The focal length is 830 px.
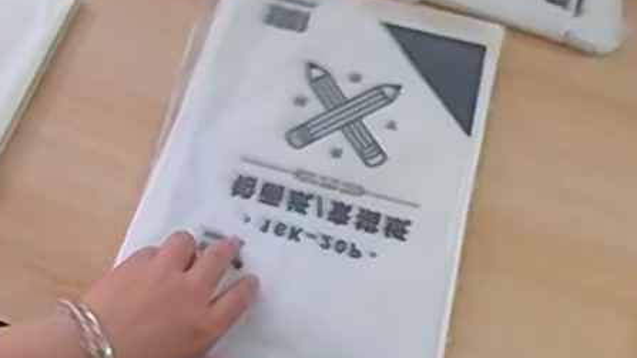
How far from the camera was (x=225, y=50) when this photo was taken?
0.62 meters

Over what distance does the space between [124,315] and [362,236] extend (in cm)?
18.7

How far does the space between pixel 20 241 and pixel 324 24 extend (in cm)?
27.8

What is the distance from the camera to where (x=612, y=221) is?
61.1 centimetres

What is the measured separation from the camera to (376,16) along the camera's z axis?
0.65 meters

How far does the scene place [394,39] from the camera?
641mm

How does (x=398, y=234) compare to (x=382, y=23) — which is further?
(x=382, y=23)

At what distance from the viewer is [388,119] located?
0.61 m

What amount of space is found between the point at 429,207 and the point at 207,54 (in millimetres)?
196

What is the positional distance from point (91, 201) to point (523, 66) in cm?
33.2

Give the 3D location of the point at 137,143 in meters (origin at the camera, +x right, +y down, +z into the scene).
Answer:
(-0.128, -0.025, 0.581)

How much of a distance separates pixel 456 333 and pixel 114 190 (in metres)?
0.25

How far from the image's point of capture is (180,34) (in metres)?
0.62

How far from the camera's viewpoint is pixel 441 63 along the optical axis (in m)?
0.63

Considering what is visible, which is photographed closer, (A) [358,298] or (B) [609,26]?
(A) [358,298]

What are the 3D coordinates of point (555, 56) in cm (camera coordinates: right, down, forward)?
(17.7, -9.3, 65.4)

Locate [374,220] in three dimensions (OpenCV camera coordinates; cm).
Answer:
(3.7, 2.8, 58.0)

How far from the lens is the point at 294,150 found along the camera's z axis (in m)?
0.59

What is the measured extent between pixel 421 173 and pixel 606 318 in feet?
0.50

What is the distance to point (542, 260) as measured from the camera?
0.59 metres

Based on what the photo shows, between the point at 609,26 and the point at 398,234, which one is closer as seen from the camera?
the point at 398,234
